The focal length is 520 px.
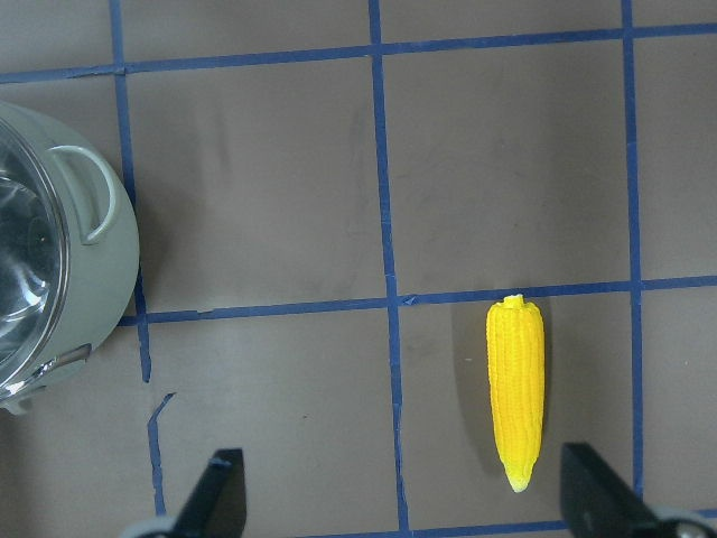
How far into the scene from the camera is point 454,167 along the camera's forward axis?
19.37 inches

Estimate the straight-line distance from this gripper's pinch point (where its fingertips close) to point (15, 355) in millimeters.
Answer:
343

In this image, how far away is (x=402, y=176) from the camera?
49.3 cm

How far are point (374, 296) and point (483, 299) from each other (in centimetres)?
10.5

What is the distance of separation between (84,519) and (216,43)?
48.8 cm

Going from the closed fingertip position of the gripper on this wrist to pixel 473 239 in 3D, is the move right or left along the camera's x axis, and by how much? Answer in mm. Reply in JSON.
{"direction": "right", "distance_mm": 96}

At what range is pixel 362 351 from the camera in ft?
1.665

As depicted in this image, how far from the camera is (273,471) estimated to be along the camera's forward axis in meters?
0.518

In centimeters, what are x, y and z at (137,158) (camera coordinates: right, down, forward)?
(-21.1, -10.6, 49.3)

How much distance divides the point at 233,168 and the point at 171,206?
7.0 cm

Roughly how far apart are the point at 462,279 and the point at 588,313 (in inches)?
5.00

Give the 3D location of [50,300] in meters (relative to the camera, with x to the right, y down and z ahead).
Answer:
(-0.223, 0.022, 0.375)

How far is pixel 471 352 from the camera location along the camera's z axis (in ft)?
1.663

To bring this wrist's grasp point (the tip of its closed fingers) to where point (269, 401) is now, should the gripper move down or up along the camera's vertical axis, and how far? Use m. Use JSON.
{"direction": "down", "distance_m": 0.071}

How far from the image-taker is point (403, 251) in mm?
499

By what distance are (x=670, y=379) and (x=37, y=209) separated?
611mm

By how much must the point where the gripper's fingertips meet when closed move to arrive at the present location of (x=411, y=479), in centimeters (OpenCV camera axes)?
(3.9, 15.0, 35.7)

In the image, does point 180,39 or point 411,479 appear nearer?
point 180,39

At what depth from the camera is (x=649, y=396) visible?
509mm

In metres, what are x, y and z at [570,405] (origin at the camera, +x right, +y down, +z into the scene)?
(0.207, 0.132, 0.511)

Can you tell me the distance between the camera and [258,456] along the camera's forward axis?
1.697 feet

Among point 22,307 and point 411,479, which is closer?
point 22,307

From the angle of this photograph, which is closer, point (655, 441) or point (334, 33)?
point (334, 33)

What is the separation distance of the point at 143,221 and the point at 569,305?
1.368 ft

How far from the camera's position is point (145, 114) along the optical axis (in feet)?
1.606
